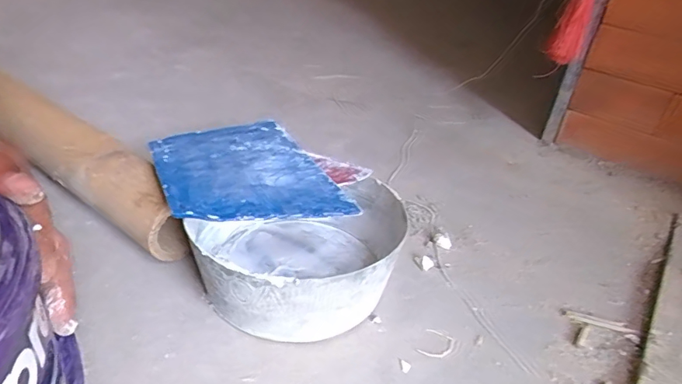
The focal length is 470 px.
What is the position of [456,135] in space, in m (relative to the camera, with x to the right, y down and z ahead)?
(0.182, -0.089, 0.745)

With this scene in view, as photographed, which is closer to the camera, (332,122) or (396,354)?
(396,354)

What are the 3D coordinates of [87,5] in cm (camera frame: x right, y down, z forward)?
(-86.8, -63.9, 161.9)

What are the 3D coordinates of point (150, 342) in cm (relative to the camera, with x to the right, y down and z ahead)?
(-15.1, 11.9, 37.4)

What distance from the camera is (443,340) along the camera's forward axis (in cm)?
39.8

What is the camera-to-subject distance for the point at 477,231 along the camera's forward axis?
1.756ft

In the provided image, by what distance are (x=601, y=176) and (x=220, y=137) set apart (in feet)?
1.77

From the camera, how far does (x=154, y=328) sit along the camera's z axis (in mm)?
385

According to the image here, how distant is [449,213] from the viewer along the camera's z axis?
55.9cm

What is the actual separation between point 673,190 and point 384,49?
74.7 cm

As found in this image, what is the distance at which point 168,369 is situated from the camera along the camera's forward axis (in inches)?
13.91

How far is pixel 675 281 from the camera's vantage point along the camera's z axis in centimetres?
47.8

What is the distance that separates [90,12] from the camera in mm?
1616

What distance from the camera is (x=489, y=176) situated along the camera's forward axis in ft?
2.17

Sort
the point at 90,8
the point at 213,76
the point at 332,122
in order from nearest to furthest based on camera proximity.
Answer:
the point at 332,122 → the point at 213,76 → the point at 90,8

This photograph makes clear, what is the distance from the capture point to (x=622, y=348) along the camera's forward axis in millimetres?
412

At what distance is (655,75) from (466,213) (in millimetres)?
358

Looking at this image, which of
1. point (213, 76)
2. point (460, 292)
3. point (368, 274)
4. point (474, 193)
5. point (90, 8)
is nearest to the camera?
point (368, 274)

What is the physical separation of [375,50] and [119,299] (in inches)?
37.34

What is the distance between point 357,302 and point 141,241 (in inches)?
8.04

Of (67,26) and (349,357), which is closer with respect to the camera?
(349,357)

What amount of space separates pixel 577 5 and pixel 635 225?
341 mm

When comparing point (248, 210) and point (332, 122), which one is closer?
point (248, 210)
